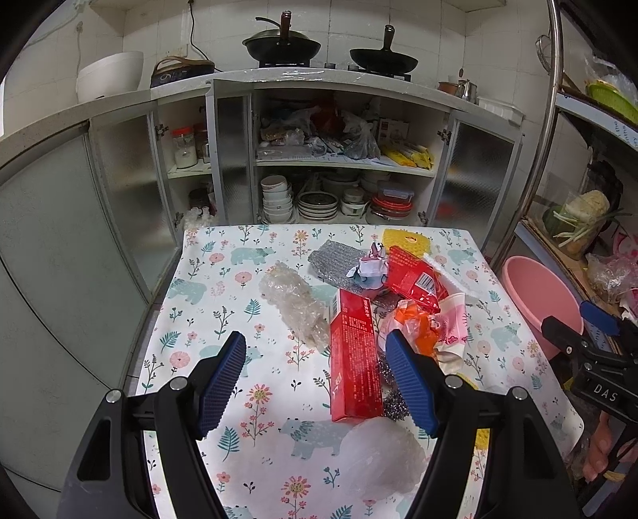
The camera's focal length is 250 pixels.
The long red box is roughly 42 millimetres across.
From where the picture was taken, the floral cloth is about 157 millimetres away.
